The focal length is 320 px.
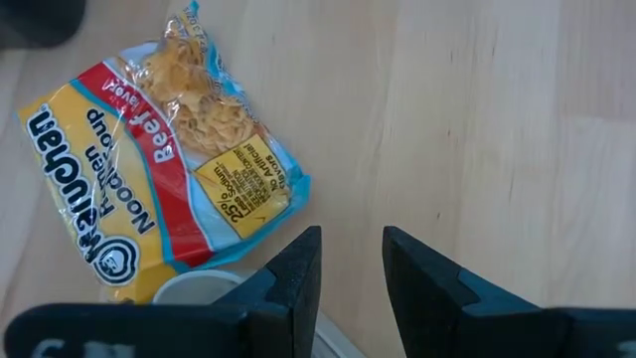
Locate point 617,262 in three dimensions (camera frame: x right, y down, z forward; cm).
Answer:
(16.0, 4.3, 17.2)

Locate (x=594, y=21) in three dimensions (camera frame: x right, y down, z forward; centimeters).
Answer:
(15.6, -9.2, 18.2)

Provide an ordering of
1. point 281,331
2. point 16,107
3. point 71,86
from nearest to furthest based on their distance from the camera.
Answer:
point 281,331
point 71,86
point 16,107

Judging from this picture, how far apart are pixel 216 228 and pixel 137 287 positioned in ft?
0.156

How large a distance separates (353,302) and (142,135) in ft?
0.450

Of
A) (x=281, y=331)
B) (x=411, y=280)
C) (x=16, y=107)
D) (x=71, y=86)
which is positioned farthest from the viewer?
(x=16, y=107)

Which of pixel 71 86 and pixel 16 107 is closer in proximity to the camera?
pixel 71 86

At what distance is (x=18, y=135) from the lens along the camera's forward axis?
7.27 inches

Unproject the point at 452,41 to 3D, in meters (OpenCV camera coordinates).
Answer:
(0.075, -0.081, 0.183)

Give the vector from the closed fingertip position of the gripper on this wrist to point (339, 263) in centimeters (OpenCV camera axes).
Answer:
(0.0, 2.5, 6.5)

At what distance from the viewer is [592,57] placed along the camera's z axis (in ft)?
0.592

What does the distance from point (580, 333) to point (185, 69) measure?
17.4cm

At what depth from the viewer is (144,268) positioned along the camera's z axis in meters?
0.153

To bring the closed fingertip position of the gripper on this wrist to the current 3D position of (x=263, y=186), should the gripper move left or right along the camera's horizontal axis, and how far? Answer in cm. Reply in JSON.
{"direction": "left", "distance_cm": 3.8}

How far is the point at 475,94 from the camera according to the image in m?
0.180

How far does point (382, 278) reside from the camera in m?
0.174

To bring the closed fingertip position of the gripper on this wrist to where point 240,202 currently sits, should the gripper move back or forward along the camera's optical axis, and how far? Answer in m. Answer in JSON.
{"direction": "forward", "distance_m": 0.046}

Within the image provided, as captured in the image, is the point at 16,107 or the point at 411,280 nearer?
the point at 411,280

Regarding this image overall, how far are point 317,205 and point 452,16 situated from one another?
0.438 feet

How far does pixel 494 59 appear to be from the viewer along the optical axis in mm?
182

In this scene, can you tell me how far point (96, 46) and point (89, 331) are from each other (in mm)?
209

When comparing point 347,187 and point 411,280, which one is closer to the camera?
point 411,280

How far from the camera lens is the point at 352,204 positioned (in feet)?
0.582

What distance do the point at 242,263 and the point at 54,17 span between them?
180 millimetres

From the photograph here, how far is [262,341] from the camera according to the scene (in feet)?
0.137

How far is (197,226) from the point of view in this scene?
0.504 ft

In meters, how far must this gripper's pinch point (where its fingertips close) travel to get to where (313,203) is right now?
0.070
